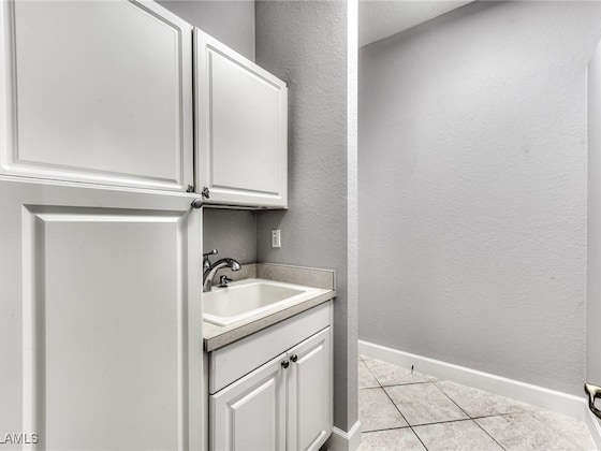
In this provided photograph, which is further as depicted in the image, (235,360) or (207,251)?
(207,251)

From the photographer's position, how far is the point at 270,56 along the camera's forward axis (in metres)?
1.80

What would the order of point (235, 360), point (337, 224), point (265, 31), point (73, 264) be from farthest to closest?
point (265, 31), point (337, 224), point (235, 360), point (73, 264)

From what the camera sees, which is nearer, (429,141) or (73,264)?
(73,264)

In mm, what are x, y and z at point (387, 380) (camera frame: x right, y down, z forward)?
(655, 1155, 2159)

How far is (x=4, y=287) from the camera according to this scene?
55cm

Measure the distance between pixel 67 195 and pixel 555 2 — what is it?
2.68 metres

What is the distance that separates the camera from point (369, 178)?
97.8 inches

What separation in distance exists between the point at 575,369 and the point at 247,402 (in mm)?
1991

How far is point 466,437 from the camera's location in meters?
1.57

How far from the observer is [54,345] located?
610 mm

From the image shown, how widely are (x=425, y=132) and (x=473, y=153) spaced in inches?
15.0

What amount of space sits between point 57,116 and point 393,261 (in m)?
2.21

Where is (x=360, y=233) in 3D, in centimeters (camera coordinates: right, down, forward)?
(53, 7, 255)

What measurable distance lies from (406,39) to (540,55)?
3.02ft

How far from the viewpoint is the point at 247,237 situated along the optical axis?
1832mm

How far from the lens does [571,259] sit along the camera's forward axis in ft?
5.65

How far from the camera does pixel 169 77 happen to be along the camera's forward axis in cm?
108

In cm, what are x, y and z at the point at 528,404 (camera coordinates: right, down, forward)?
(147, 115, 184)

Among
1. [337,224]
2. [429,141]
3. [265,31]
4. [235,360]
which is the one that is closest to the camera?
[235,360]

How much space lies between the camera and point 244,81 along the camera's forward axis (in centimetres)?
142

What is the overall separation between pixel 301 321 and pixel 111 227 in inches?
33.6

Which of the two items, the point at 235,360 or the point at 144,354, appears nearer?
the point at 144,354
